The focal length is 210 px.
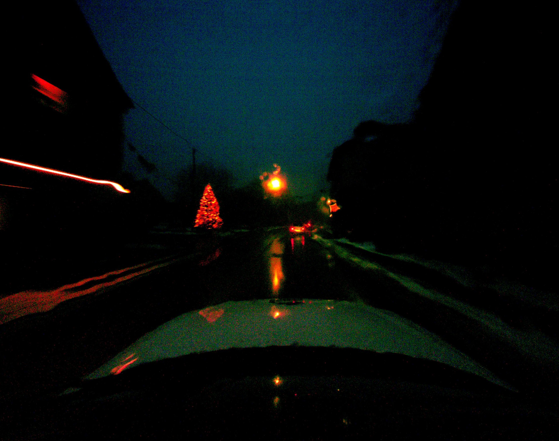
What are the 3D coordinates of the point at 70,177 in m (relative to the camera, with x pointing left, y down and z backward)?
(4.91, -0.95, -4.82)

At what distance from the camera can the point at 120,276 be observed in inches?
207

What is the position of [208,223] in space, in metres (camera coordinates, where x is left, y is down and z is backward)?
(7.88, 0.45, -21.96)

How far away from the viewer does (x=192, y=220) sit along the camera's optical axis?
2535cm

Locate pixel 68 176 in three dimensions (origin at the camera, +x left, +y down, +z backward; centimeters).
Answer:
(476, -94, -463)

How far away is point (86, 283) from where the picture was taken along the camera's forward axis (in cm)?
469

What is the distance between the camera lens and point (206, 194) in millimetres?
22566

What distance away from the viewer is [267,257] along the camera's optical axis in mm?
8739

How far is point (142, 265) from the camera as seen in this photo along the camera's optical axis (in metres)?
6.08

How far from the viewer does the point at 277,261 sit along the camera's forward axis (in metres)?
7.66

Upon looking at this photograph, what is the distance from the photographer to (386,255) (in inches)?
326

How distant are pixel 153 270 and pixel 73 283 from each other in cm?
167

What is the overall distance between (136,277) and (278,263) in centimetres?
413

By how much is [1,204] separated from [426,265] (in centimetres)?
1054

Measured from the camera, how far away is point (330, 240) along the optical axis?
51.2ft
